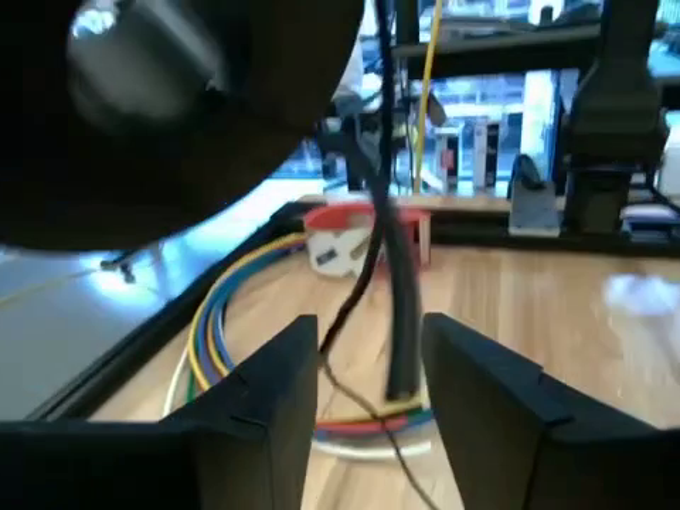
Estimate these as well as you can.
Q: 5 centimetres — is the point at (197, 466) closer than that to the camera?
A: Yes
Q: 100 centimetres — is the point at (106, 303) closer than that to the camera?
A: No
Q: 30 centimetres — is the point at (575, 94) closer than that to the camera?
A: No
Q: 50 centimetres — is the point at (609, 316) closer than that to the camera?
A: Yes
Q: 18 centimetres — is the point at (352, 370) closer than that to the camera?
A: No
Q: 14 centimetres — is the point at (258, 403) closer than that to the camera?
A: Yes
